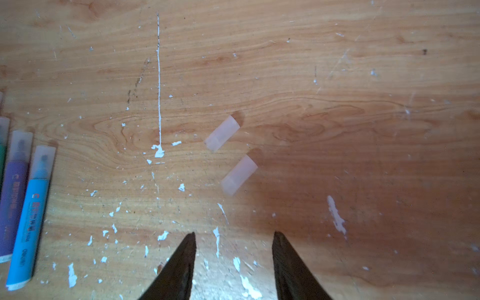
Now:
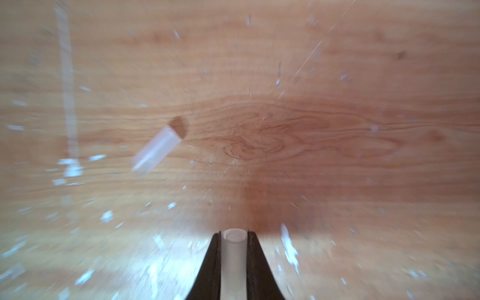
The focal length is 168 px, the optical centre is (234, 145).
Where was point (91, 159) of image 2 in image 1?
[173, 144]
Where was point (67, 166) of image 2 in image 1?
[156, 150]
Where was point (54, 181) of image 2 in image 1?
[146, 161]
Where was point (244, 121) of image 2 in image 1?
[289, 111]
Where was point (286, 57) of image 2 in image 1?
[320, 63]
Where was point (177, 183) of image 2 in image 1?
[236, 161]
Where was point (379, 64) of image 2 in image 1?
[404, 60]
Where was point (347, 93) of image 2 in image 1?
[377, 85]
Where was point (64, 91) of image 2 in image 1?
[156, 99]
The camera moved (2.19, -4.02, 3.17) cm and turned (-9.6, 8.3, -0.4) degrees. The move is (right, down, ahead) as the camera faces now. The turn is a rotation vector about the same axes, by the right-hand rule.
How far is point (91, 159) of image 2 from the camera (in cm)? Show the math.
Same point in image 1: (173, 144)
Lens distortion: small
With the camera's turn undone = (173, 144) rotated by (9.6, -8.3, 0.4) degrees = (142, 114)
Shift in x = 142 − 91 = 51 px
Pixels from centre = 142 − 234 = -92 px
Depth = (focal length × move right − pixels from centre × move ahead) ÷ shift = (168 × 2.19 − (-92) × 3.17) ÷ 51 = (367.92 − (-291.64)) ÷ 51 = 659.56 ÷ 51 = 12.9 cm
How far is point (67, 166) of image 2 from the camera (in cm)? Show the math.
Same point in image 1: (156, 150)
Lens distortion: small
With the camera's turn undone = (156, 150) rotated by (9.6, -8.3, 0.4) degrees = (123, 120)
Shift in x = 123 − 67 = 56 px
Pixels from centre = 123 − 234 = -111 px
Depth = (focal length × move right − pixels from centre × move ahead) ÷ shift = (168 × 2.19 − (-111) × 3.17) ÷ 56 = (367.92 − (-351.87)) ÷ 56 = 719.79 ÷ 56 = 12.9 cm
